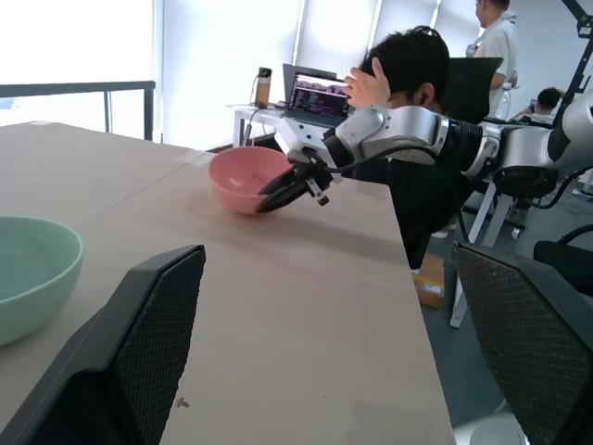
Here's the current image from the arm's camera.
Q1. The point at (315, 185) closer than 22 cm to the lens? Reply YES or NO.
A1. NO

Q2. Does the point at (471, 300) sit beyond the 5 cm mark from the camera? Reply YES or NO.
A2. YES

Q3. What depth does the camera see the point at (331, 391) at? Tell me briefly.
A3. The depth is 26.4 cm.

